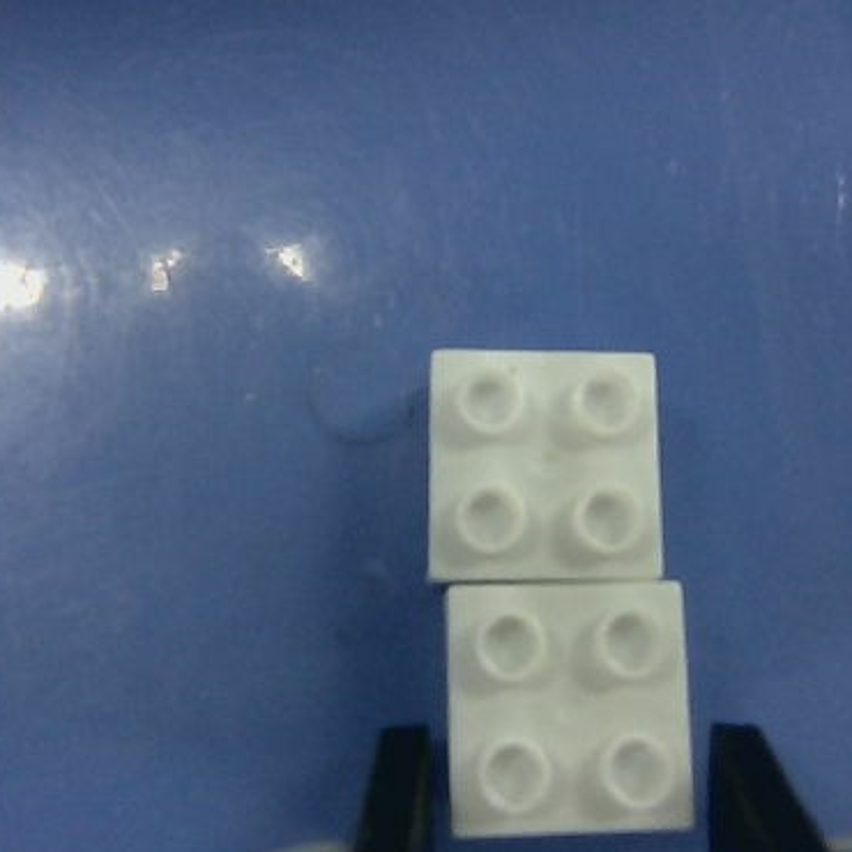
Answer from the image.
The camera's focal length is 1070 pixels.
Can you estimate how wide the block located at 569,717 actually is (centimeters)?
about 3.1 cm
